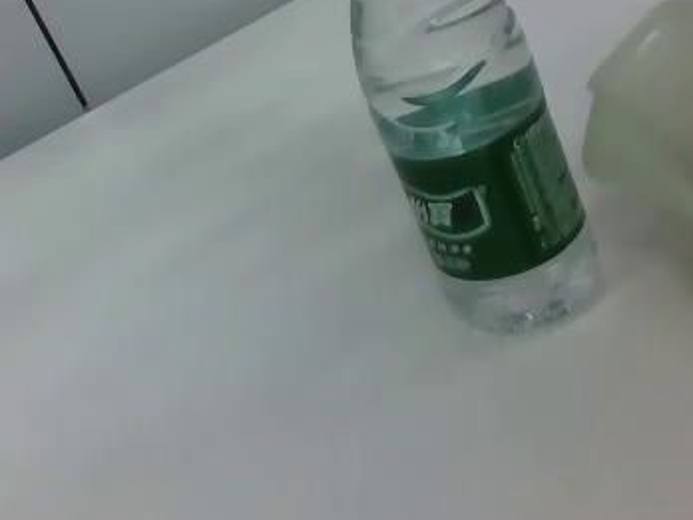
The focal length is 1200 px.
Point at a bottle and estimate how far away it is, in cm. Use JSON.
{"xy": [451, 86], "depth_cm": 39.9}
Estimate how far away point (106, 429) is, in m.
0.498
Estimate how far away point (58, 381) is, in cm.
54.7
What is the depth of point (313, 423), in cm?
44.8
